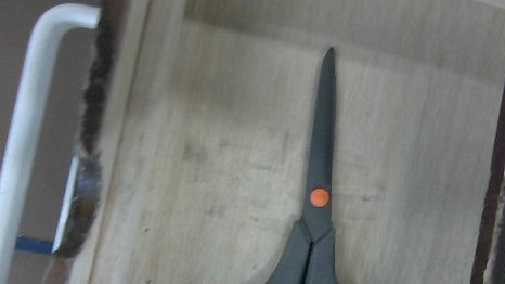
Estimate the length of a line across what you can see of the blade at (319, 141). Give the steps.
Real size ~ 9.6 cm
Endpoints: (316, 240), (322, 62)
Apparent size = sqrt((322 - 316)**2 + (240 - 62)**2) = 178 px
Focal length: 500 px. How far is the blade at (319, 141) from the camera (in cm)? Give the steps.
Depth = focal length * real size / apparent size = 500 * 9.6 / 178 = 27.0 cm
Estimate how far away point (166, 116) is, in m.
0.263
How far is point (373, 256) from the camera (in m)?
0.280
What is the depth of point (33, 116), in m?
0.222
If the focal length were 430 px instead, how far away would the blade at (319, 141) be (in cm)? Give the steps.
Depth = focal length * real size / apparent size = 430 * 9.6 / 178 = 23.2 cm
